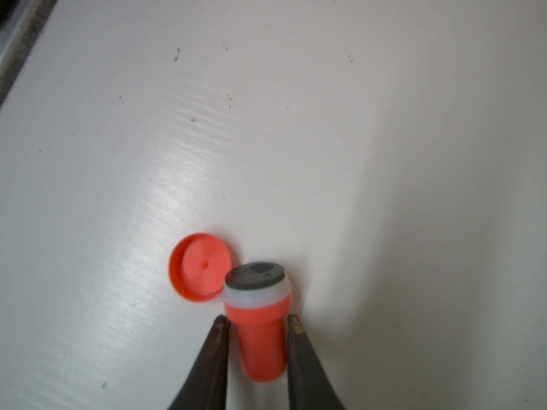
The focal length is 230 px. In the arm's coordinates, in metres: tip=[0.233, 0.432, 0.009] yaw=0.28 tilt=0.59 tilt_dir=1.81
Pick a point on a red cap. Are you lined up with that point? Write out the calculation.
Red cap: pixel (201, 259)
Going straight down, the gripper lands at: (259, 331)
Offset right in the picture ≈ -0.025 m
Offset up in the picture ≈ 0.027 m
Picture right, in the arm's axes = (cos(yaw), sin(yaw)) = (cos(0.28), sin(0.28)) = (0.961, 0.276)
Picture up, in the arm's axes = (-sin(yaw), cos(yaw)) = (-0.276, 0.961)
Move = offset right × picture right + offset up × picture up = -0.025 × (0.961, 0.276) + 0.027 × (-0.276, 0.961) = (-0.031, 0.019) m
Goal = tip + move = (0.233, 0.432) + (-0.031, 0.019) = (0.202, 0.451) m
Distance to move = √((-0.031)² + 0.019²) = 0.036 m
Lined up (within 0.02 m)? 0.036 ≥ 0.02, so no
